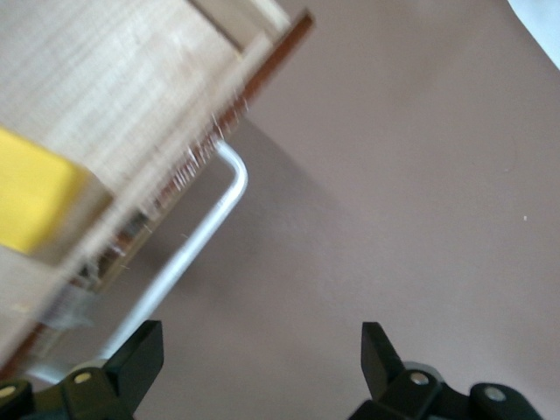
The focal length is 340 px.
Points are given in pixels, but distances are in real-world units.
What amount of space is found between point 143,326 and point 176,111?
0.142 meters

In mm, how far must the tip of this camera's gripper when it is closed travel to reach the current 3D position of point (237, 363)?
216

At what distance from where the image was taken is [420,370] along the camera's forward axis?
0.370 ft

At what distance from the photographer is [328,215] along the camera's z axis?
38.6 cm

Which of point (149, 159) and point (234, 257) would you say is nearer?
point (149, 159)

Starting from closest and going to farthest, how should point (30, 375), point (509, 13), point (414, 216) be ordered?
point (30, 375) → point (414, 216) → point (509, 13)

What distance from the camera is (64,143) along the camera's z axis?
20.7 centimetres

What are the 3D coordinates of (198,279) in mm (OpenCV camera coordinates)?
(-85, 66, 342)

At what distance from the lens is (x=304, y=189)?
1.236 feet

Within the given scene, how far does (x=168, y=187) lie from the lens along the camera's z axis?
170 mm

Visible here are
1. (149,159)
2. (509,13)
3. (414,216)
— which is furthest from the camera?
(509,13)

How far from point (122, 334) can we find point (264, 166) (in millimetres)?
217

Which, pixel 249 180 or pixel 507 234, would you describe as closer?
pixel 249 180

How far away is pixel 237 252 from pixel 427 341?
0.888 ft

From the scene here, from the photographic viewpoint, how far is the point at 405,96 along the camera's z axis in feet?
1.364

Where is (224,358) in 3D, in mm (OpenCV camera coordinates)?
(-60, 150, 350)

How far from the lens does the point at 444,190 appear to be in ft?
1.422

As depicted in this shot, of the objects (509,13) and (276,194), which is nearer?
(276,194)

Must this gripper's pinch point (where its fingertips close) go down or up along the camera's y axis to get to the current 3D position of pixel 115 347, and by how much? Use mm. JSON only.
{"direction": "down", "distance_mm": 65}

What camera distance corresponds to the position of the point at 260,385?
0.361 meters

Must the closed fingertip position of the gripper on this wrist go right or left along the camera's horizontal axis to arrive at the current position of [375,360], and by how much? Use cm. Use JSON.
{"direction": "right", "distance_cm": 4.5}

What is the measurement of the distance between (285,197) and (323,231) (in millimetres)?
58

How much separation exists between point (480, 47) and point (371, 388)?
488 millimetres

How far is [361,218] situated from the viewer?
0.398 meters

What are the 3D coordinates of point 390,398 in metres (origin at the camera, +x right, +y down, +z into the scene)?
(0.031, 0.054, 0.098)

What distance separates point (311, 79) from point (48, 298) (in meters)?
0.323

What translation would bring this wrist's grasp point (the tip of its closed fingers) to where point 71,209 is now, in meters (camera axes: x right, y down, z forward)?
(-0.103, -0.065, 0.016)
